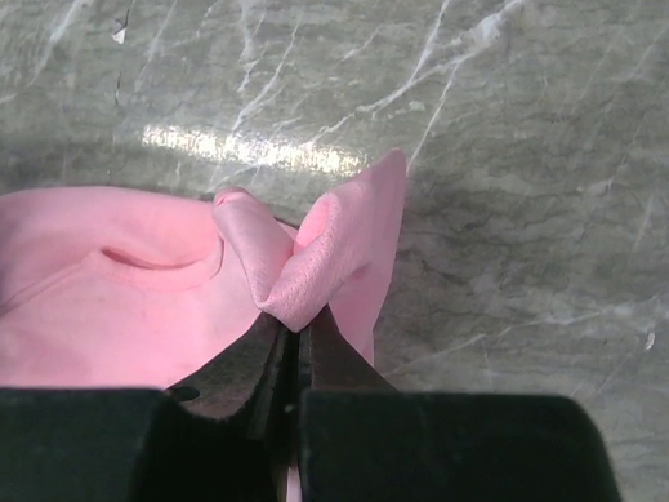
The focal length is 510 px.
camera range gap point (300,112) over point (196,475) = 259 millimetres.
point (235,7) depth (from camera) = 308 millimetres.
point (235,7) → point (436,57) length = 129 millimetres.
